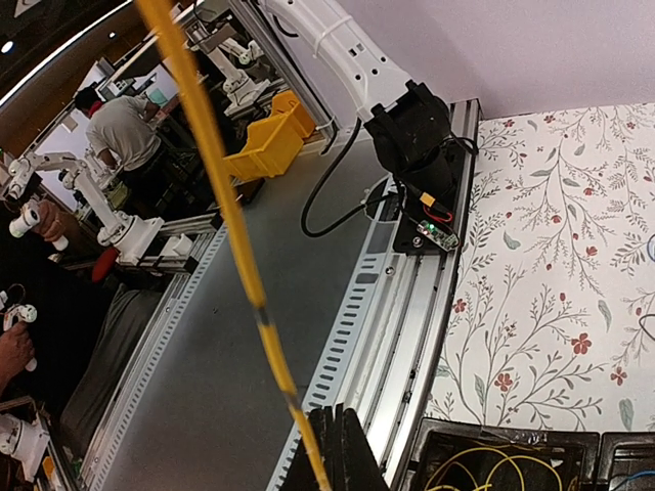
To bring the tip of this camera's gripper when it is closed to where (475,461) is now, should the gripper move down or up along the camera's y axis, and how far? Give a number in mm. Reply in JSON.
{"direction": "down", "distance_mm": 123}

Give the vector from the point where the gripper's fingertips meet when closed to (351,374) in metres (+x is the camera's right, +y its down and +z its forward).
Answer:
(0.022, 0.084, 0.252)

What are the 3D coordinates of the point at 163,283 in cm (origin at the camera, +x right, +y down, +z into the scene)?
(-38.8, 9.5, 75.3)

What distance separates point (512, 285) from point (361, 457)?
0.982ft

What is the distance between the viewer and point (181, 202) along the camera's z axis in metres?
2.96

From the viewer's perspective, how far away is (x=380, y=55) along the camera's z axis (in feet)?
1.05

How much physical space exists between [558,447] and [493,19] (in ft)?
1.73

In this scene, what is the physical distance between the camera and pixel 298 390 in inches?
14.39

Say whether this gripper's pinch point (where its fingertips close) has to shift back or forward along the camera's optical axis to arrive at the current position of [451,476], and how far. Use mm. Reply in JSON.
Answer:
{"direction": "forward", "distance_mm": 129}

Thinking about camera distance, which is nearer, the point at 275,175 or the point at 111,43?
the point at 275,175

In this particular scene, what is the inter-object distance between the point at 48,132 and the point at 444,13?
3225 millimetres

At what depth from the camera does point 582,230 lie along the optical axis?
0.30 meters

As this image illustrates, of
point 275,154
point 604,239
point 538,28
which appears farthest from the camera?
point 275,154

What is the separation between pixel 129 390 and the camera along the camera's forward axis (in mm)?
537

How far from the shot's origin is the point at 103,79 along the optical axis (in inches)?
101.86

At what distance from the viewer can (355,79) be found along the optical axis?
0.32 m

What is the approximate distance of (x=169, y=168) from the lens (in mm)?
2813

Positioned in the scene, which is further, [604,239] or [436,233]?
[436,233]

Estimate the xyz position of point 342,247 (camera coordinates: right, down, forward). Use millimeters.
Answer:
(18, 5, 475)

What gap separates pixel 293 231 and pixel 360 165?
0.16m

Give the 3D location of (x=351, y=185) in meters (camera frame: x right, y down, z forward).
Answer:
(0.036, -0.092, 0.552)

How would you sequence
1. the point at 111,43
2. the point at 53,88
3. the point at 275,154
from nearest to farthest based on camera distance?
the point at 275,154
the point at 53,88
the point at 111,43

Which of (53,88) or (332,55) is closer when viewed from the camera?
(332,55)

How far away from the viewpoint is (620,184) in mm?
294

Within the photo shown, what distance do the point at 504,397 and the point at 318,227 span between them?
356 millimetres

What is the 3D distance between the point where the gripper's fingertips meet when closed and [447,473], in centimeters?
19.7

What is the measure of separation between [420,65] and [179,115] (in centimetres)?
326.4
